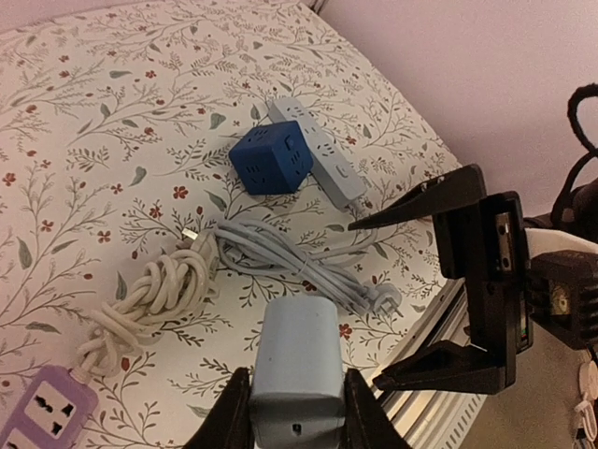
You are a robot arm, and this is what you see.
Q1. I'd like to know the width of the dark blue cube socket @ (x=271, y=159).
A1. about 3.1 inches

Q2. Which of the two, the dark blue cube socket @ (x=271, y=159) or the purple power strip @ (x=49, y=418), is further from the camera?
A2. the dark blue cube socket

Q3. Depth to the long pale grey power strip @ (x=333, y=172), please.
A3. about 15.3 inches

